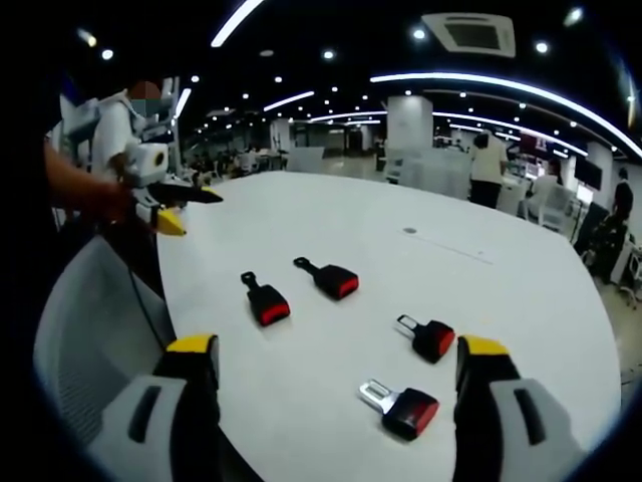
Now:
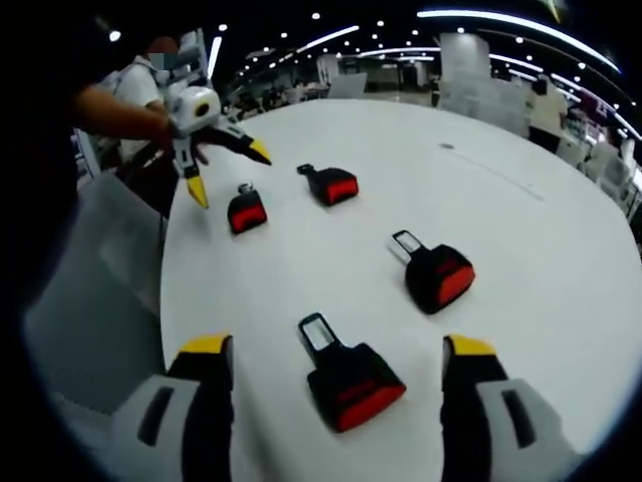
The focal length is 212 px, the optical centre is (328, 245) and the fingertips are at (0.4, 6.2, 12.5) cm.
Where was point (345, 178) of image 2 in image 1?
[349, 276]
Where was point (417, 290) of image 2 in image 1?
[423, 351]
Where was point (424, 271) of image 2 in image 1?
[427, 339]
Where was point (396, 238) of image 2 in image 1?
[400, 321]
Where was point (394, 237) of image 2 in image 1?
[398, 320]
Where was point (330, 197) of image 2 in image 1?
[339, 293]
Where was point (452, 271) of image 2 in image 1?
[443, 335]
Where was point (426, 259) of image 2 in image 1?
[425, 331]
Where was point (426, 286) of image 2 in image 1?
[430, 347]
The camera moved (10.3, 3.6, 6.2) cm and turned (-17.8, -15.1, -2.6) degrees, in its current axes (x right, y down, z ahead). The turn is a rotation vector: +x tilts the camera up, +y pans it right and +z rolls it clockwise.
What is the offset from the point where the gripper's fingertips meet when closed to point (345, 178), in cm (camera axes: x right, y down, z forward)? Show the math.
Match in image 1: (349, 276)
Lens distortion: small
Without the rotation = (349, 276) rotated by (17.8, 15.1, 2.6) degrees = (409, 211)
Shift in x = 409 − 345 = 64 px
Pixels from centre = 409 − 328 = 81 px
Depth = (focal length × move right − pixels from centre × move ahead) ÷ shift = (212 × 10.3 − 81 × 6.2) ÷ 64 = (2183.6 − 502.2) ÷ 64 = 1681.4 ÷ 64 = 26.3 cm
Right of the camera ≈ 2.2 cm
Down from the camera ≈ -8.6 cm
Offset = (right, down, depth) − fingertips = (2.2, -8.6, 26.3) − (0.4, 6.2, 12.5) = (1.8, -14.8, 13.8) cm
Between the fingers? no
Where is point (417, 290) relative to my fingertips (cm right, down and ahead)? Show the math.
Match in image 1: (423, 351)
Lens distortion: too large to triangulate
Depth ≈ 15.5 cm
Right of the camera ≈ 7.1 cm
Down from the camera ≈ 3.6 cm
Offset = (right, down, depth) − fingertips = (7.1, 3.6, 15.5) − (0.4, 6.2, 12.5) = (6.7, -2.6, 3.0) cm
Between the fingers? no
